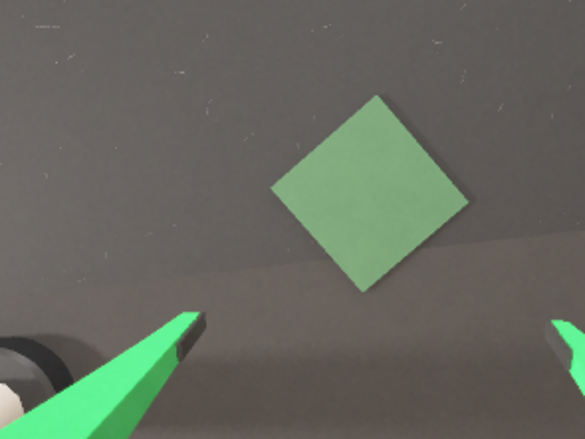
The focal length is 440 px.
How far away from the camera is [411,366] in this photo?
0.31 metres

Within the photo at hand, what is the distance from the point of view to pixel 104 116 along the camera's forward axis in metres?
0.33

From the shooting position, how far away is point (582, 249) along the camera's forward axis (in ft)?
0.90

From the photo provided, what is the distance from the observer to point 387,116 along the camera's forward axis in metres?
0.28

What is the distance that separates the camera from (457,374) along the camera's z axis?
30.5 centimetres

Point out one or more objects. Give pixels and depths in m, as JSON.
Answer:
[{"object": "tile", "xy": [369, 193], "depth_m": 0.296}]

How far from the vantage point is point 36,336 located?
365 mm

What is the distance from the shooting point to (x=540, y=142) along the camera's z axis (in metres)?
0.27

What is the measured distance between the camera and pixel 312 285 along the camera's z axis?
31.7 cm
